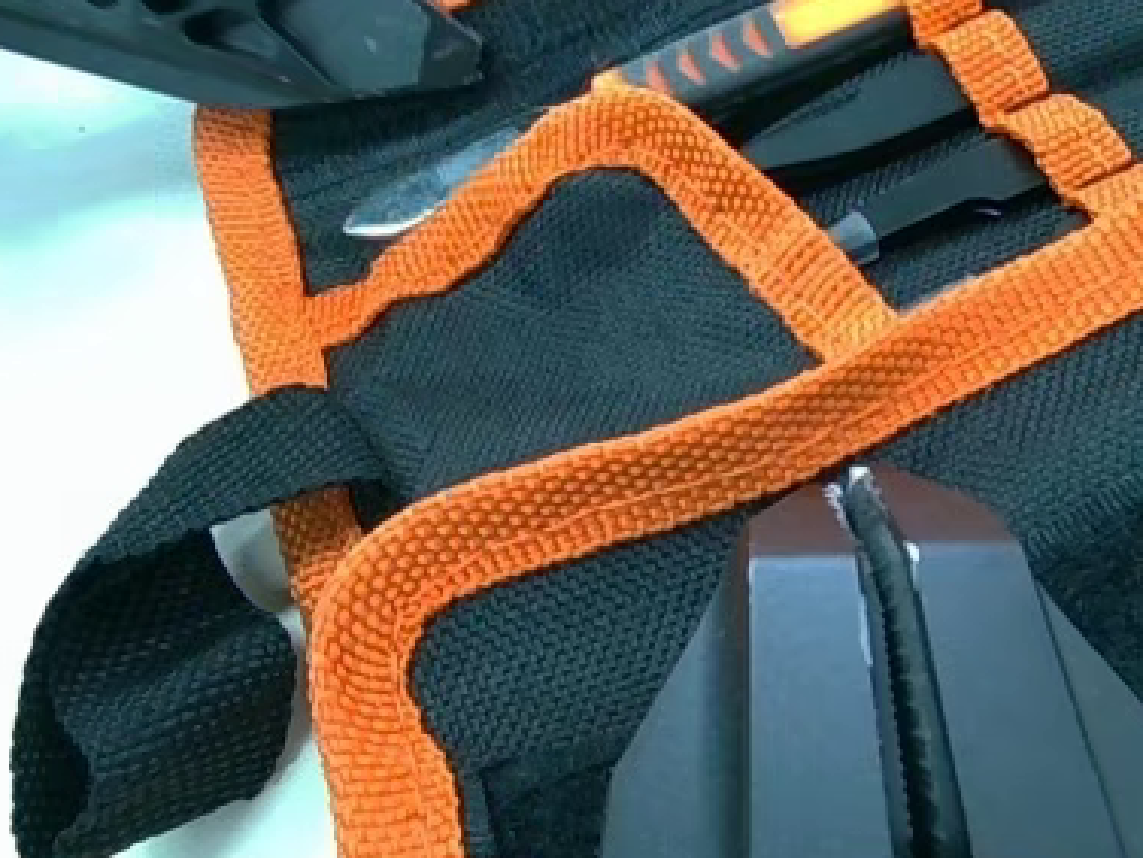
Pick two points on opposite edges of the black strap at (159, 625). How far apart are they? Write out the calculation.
Real span ≈ 2.4 cm
Endpoints: (61, 588), (294, 676)
Apparent span = √((294 - 61)² + (676 - 588)²) = 249 px
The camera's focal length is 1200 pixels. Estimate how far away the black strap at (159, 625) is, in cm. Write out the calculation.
Distance = focal length × real span / apparent span = 1200 × 2.4 / 249 = 11.6 cm
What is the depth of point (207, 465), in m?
0.12
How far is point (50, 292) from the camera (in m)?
0.16
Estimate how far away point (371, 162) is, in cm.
15.5
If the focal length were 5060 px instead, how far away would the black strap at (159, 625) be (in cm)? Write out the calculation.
Distance = focal length × real span / apparent span = 5060 × 2.4 / 249 = 48.8 cm
